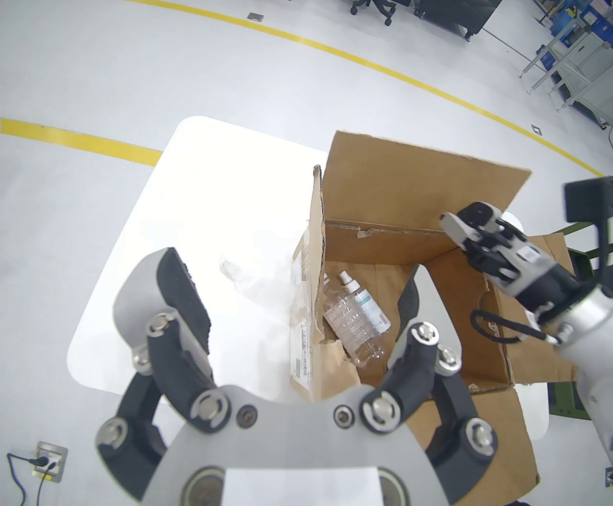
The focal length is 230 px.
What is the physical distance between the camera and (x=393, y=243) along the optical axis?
16.07 inches

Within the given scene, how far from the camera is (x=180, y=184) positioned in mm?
472

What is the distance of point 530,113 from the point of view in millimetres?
2325

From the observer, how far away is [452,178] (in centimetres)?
29.6

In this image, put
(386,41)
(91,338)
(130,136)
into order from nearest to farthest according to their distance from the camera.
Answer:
1. (91,338)
2. (130,136)
3. (386,41)

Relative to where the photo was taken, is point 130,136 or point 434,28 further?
point 434,28

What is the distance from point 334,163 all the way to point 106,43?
209.7 cm

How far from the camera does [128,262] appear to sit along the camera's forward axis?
15.78 inches

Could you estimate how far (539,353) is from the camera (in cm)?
31.5

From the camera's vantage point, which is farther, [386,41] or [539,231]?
[386,41]

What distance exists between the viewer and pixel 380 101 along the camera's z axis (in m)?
1.706

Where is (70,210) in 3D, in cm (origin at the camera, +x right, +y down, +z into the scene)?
(-103.3, -20.5, 97.3)

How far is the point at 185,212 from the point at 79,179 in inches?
40.75

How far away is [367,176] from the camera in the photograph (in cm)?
28.8

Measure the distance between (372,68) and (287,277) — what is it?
7.245ft

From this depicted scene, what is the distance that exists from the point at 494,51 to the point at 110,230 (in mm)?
4633

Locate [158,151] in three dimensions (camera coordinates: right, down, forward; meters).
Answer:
(-0.730, -0.543, 1.165)

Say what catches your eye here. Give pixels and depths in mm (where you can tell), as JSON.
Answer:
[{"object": "clear bottle", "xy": [347, 321]}, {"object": "spray bottle", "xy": [366, 300], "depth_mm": 434}, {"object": "table", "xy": [191, 191], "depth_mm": 472}]
